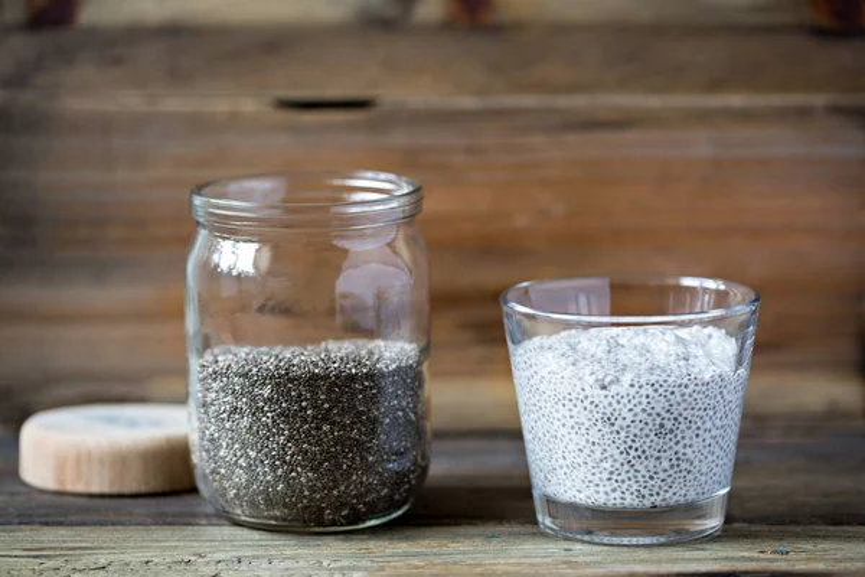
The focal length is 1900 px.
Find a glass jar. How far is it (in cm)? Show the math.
Position in the image: (307, 348)
Edge pixels: (307, 172), (310, 530)
Size in pixels = sqrt((310 - 307)**2 + (530 - 172)**2) = 358 px
True size ~ 12.6 cm
Depth = focal length * true size / size in pixels = 1900 * 12.6 / 358 = 66.9 cm
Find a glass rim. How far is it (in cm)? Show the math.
Position in the image: (637, 318)
Edge pixels: (499, 300), (759, 297)
Size in pixels = sqrt((759 - 499)**2 + (300 - 297)**2) = 260 px
True size ~ 8.9 cm
Depth = focal length * true size / size in pixels = 1900 * 8.9 / 260 = 65.0 cm
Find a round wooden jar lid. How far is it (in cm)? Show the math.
Position in the image: (107, 449)
Edge pixels: (20, 450), (188, 449)
Size in pixels = sqrt((188 - 20)**2 + (450 - 449)**2) = 168 px
True size ~ 6.3 cm
Depth = focal length * true size / size in pixels = 1900 * 6.3 / 168 = 71.2 cm
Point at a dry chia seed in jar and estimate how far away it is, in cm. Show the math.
Position in the image: (312, 430)
Edge pixels: (193, 430), (424, 430)
Size in pixels = 424 - 193 = 231 px
True size ~ 7.9 cm
Depth = focal length * true size / size in pixels = 1900 * 7.9 / 231 = 65.0 cm
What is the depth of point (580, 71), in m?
0.807
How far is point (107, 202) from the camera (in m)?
0.816
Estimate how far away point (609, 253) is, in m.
0.819
